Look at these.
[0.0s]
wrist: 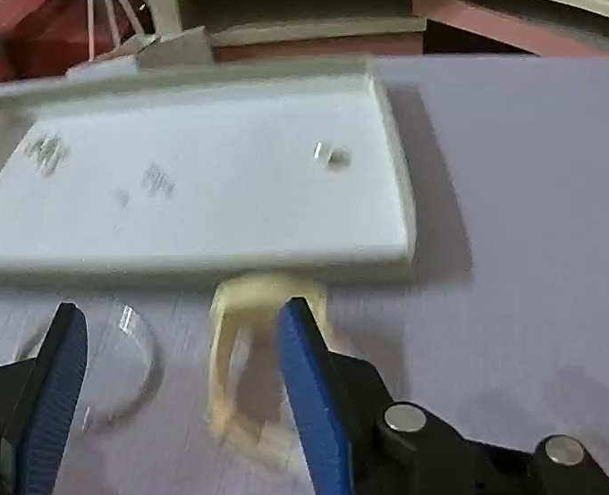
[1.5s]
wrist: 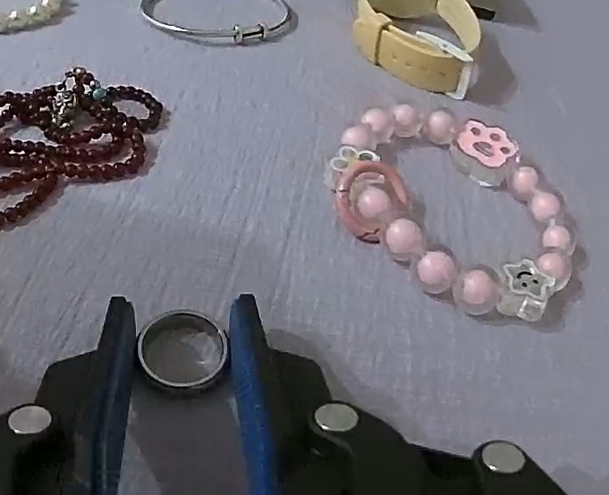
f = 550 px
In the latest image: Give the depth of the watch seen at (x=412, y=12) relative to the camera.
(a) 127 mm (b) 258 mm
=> b
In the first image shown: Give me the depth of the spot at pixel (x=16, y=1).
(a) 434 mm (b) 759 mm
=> b
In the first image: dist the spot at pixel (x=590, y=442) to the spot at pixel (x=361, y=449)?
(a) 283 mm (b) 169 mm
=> b
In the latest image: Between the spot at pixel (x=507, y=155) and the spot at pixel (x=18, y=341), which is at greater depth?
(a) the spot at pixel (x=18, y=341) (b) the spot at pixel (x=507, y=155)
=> b
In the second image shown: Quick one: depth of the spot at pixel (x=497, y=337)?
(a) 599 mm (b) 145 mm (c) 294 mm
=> b
